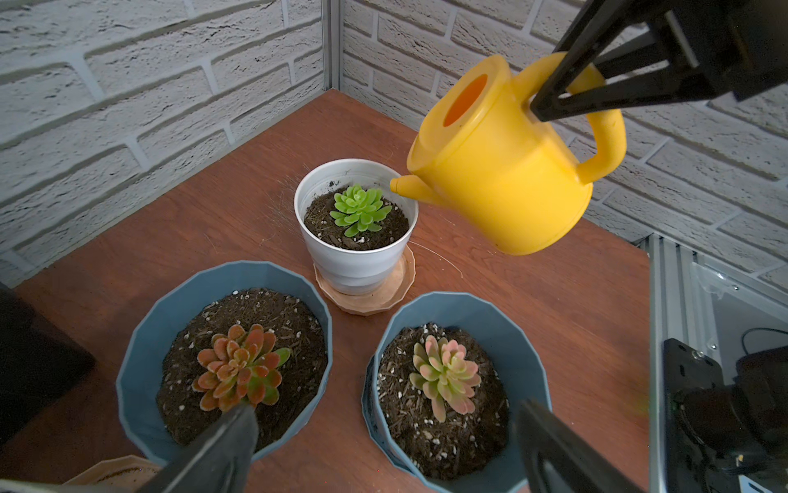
(1) Please report the left/right offset of the yellow watering can near [493, 165] from the gripper. No need to be exact.
Solution: right by 7 centimeters
(2) Forward gap along the gripper's axis between gripper tips and the small white pot near [354, 271]? No need to be exact.
Solution: 19 centimeters
(3) Q: Based on the wrist camera image, which vertical direction must the end effector shift to point directly at the spout near [408, 185]?
Solution: up
(4) Looking down the gripper's axis, how far ahead of the tips is the green succulent near [359, 211]? No need to be exact.
Solution: 24 centimeters
(5) Would the gripper have to move left or right to meet the spout near [408, 185]?
Solution: right
(6) Relative to the gripper, how far over to the left or right is the small white pot near [354, 271]? No need to be exact.
Solution: left by 4 centimeters
